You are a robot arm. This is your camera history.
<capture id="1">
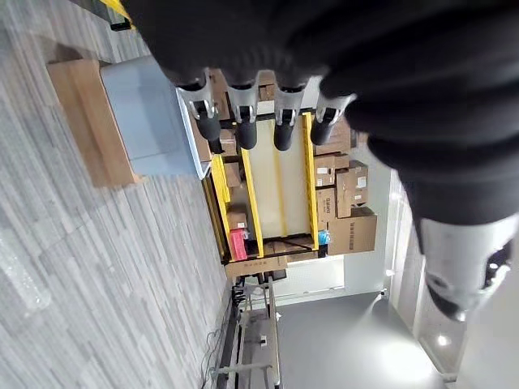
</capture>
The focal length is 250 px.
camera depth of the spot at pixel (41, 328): 75.6 centimetres
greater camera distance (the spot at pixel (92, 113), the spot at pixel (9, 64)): The spot at pixel (92, 113)
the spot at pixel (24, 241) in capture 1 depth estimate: 74.6 centimetres
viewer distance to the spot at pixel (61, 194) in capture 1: 91.7 centimetres
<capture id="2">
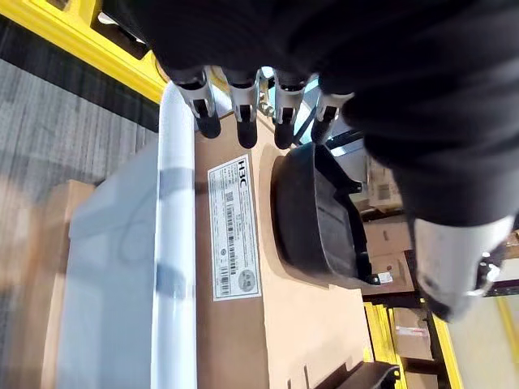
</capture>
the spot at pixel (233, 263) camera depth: 20.3 centimetres
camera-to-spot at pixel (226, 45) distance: 6.9 centimetres
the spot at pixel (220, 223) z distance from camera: 21.8 centimetres
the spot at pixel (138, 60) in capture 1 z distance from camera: 101.5 centimetres
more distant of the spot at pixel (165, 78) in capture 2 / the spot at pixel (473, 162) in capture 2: The spot at pixel (165, 78) in capture 2
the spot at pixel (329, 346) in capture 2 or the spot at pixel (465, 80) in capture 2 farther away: The spot at pixel (329, 346) in capture 2
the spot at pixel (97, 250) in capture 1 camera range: 106.7 centimetres
